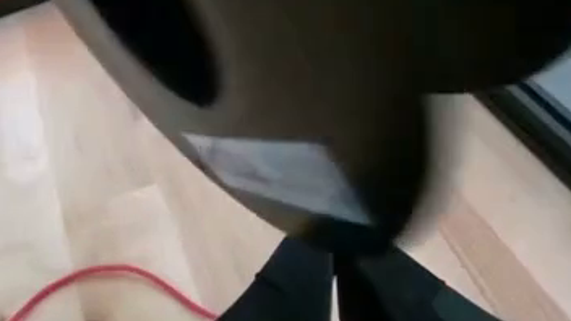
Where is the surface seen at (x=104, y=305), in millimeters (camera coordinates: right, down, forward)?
(-71, 57, 206)

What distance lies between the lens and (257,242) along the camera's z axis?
229 millimetres

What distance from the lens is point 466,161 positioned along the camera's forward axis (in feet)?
0.875

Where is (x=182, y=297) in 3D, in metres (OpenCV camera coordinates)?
(-0.041, 0.054, 0.210)

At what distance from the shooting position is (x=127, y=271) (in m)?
0.216

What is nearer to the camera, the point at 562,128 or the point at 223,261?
the point at 223,261

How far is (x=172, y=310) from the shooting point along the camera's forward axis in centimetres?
20.6

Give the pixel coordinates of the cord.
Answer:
(115, 269)

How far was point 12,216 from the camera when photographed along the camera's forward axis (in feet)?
0.759

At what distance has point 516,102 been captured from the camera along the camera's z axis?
274 millimetres

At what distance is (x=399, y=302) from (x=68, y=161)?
0.727 ft

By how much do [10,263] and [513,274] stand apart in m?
0.210

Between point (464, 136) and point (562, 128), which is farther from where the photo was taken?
point (464, 136)

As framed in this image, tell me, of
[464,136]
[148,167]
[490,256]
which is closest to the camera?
[490,256]

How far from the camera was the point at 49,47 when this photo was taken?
31.3 centimetres

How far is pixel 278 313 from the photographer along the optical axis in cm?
6.5

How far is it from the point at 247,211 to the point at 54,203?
0.087 m

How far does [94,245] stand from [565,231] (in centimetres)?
21.0
